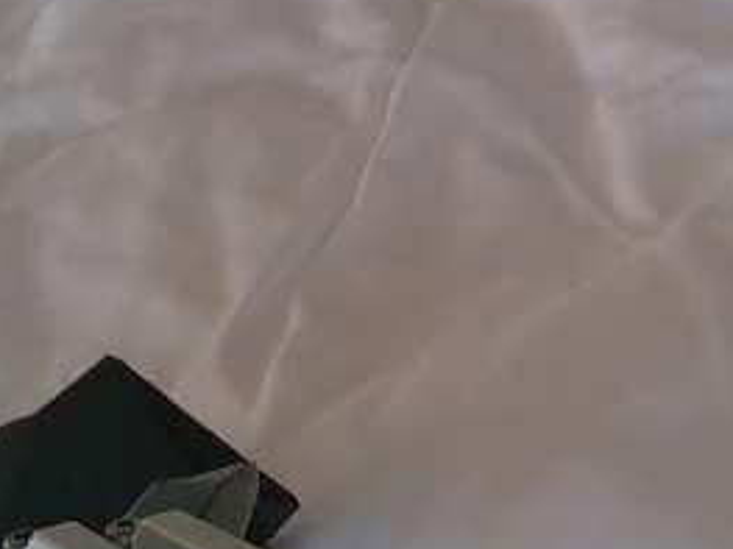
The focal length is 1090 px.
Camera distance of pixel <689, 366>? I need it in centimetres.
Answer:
It's 32.4 cm away.
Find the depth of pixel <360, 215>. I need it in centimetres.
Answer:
Approximately 48.5 cm.
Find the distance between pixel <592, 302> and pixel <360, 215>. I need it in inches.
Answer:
They're about 5.6 in apart.
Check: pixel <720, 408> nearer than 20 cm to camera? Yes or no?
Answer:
No
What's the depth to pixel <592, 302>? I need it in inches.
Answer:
The depth is 14.7 in.
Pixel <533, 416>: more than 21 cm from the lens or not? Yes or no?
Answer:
Yes
